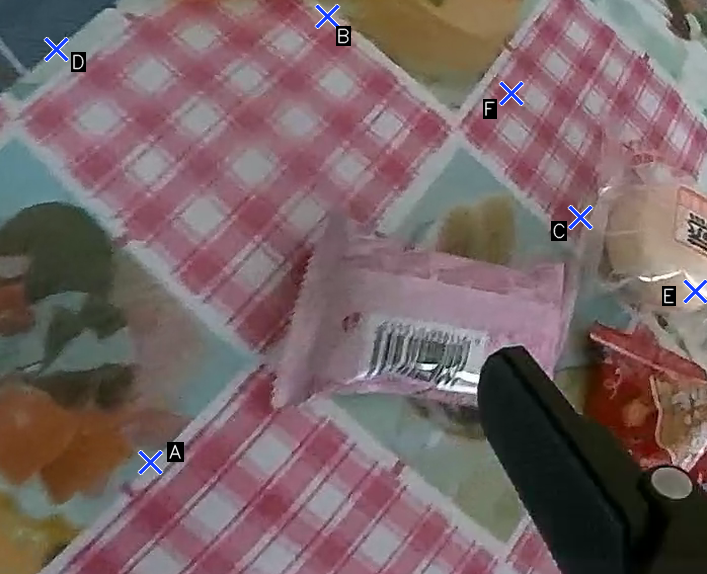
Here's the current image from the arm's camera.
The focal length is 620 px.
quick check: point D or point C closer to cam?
Point D
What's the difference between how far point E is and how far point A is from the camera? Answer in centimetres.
Approx. 4.5 centimeters
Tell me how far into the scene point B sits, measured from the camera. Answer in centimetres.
Approx. 24.2 centimeters
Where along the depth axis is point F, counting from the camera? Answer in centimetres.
Approx. 26.5 centimeters
